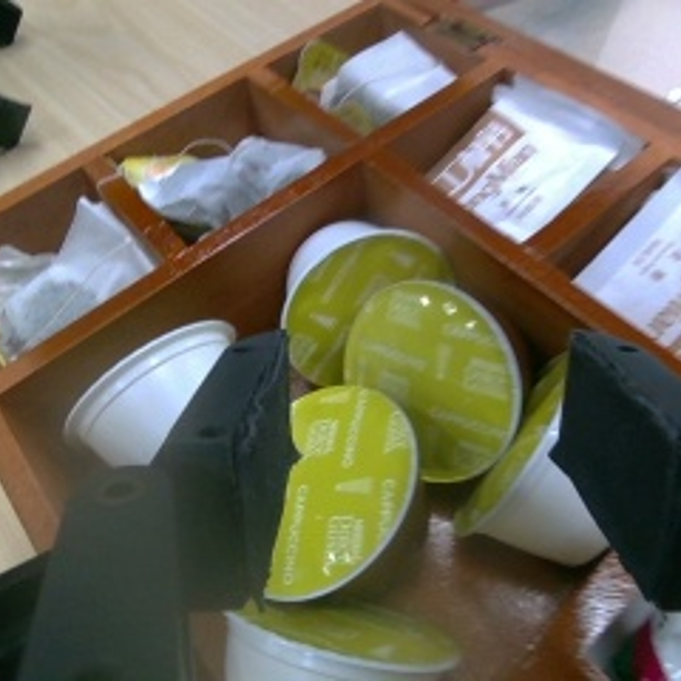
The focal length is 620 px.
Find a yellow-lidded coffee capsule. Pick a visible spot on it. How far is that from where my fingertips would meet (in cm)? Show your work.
Where the fingertips would meet: pixel (422, 375), depth ≈ 11.2 cm
Yellow-lidded coffee capsule: pixel (341, 492), depth ≈ 13.8 cm
Forward = object depth - fingertip depth = 13.8 - 11.2 = 2.6 cm
Right of the fingertips ≈ -1.6 cm
Down from the fingertips ≈ 2.8 cm
Total distance = √(forward² + right² + down²) = √(2.6² + (-1.6)² + 2.8²) = 4.1 cm
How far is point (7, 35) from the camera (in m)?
0.34
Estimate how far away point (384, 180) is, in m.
0.18
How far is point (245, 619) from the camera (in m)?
0.12
